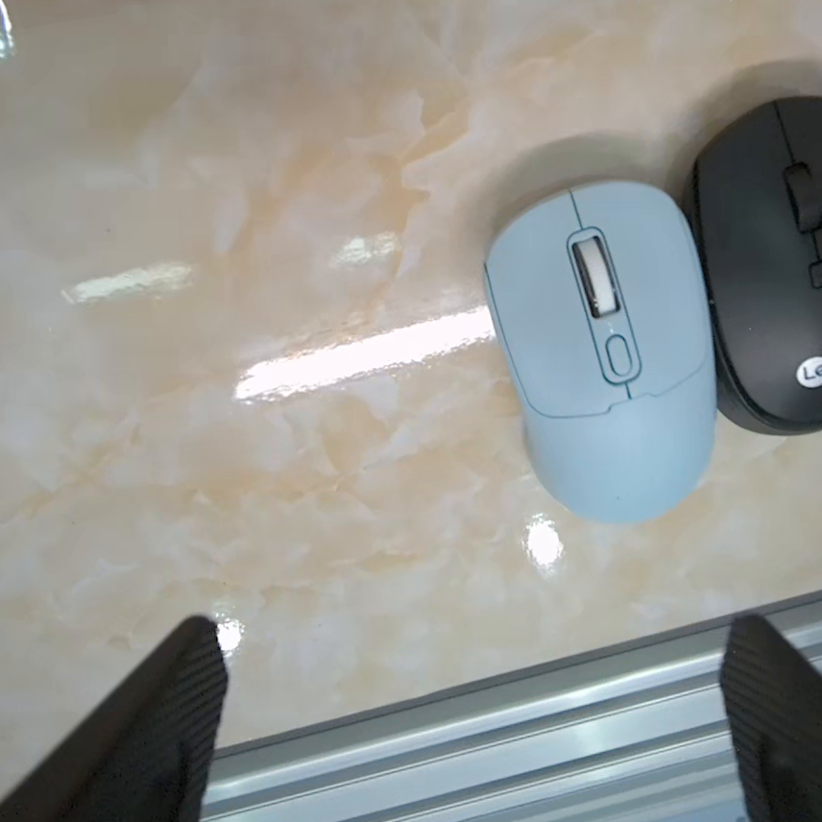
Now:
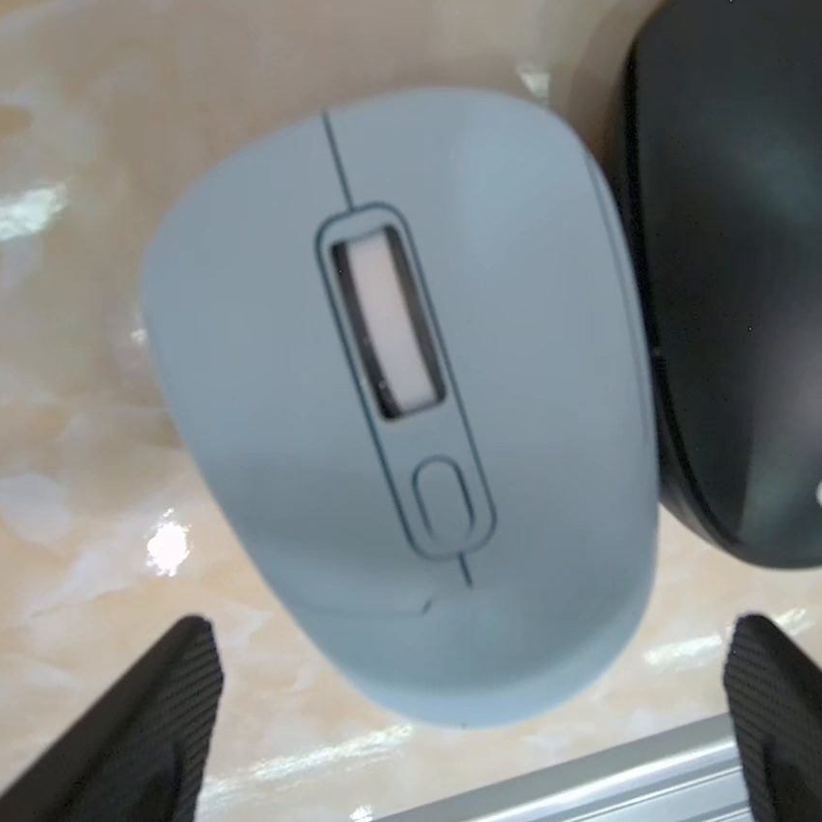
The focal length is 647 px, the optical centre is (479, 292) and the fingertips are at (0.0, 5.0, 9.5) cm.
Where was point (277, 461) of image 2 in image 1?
[545, 333]
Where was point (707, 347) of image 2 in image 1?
[735, 296]
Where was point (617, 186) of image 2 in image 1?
[691, 222]
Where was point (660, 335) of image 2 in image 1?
[713, 293]
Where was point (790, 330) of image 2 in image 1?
[773, 287]
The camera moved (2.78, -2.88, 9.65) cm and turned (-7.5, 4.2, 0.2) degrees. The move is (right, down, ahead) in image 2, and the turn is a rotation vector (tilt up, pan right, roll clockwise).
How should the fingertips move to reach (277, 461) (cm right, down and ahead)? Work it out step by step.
In image 1: (545, 333)
Lens distortion: small
With the camera's turn undone = (545, 333) rotated by (7.5, -4.2, -0.2) degrees = (497, 248)
Parallax in x = 497 - 277 = 220 px
Pixels from centre = 497 - 479 = 18 px
Depth = (focal length * move right - pixels from centre * move ahead) / parallax = (647 * 2.78 - 18 * 9.65) / 220 = (1798.66 - 173.7) / 220 = 1624.96 / 220 = 7.4 cm
Right of the camera = (x - centre x) * depth / focal length = (277 - 479) * 7.4 / 647 = -2.3 cm
Down from the camera = (y - centre y) * depth / focal length = (461 - 292) * 7.4 / 647 = 1.9 cm
From the fingertips = (right, down, depth) - fingertips = (-2.3, 1.9, 7.4) - (0.0, 5.0, 9.5) = (-2.3, -3.1, -2.1) cm
Is that point where the fingertips would close? no
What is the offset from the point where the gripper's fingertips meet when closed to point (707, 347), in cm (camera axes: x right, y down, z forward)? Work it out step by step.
In image 1: (735, 296)
Lens distortion: small
With the camera's turn undone = (735, 296) rotated by (7.5, -4.2, -0.2) degrees = (683, 211)
Parallax in y = 211 - 347 = -136 px
Pixels from centre = 211 - 292 = -81 px
Depth = (focal length * move down - pixels from centre * move ahead) / parallax = (647 * (-2.88) - (-81) * 9.65) / (-136) = (-1863.36 - (-781.65)) / (-136) = -1081.71 / (-136) = 8.0 cm
Right of the camera = (x - centre x) * depth / focal length = (707 - 479) * 8.0 / 647 = 2.8 cm
Down from the camera = (y - centre y) * depth / focal length = (347 - 292) * 8.0 / 647 = 0.7 cm
From the fingertips = (right, down, depth) - fingertips = (2.8, 0.7, 8.0) - (0.0, 5.0, 9.5) = (2.8, -4.3, -1.5) cm
Is that point where the fingertips would close? no
